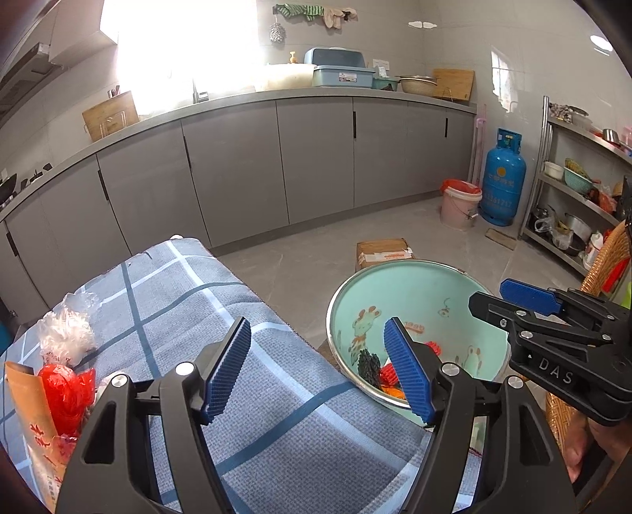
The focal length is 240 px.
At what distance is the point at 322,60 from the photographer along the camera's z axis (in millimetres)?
1128

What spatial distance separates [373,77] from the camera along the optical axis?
3.901ft

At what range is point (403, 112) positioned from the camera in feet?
3.862

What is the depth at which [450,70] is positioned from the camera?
53.36 inches

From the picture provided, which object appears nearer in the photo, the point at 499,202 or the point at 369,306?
the point at 369,306

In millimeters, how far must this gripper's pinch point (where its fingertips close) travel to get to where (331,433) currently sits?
97

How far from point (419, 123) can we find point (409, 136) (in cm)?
12.6

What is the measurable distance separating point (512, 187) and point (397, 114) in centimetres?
88.8

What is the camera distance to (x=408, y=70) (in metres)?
1.532

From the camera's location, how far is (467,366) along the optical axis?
0.909 feet

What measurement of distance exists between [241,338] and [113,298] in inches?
13.26

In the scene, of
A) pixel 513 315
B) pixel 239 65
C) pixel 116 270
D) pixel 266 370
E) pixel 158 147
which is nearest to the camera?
pixel 513 315

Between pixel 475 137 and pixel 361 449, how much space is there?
2146 millimetres

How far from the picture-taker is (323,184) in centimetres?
123.9

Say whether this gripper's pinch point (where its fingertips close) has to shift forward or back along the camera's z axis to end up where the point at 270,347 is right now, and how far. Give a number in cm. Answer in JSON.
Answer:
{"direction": "forward", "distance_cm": 9.1}

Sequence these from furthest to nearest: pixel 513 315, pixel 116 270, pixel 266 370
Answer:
pixel 116 270, pixel 266 370, pixel 513 315

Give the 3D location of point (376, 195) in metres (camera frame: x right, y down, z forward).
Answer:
(0.366, -0.393, 1.429)

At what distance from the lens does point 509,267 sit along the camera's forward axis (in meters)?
1.006

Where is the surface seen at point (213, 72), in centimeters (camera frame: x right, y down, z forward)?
(-63.6, -114.9, 107.1)

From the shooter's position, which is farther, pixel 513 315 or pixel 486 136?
pixel 486 136

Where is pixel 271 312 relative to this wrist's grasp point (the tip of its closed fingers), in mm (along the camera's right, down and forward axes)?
(-54, 28, 155)

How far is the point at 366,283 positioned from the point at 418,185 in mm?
1483

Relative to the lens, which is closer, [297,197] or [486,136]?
[297,197]

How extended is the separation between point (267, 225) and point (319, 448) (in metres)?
1.161

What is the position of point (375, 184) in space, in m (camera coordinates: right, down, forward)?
(0.350, -0.447, 1.381)

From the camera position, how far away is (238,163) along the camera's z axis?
99.1 centimetres

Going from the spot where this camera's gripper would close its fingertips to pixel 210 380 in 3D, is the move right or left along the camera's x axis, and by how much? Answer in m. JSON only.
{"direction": "left", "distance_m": 0.036}
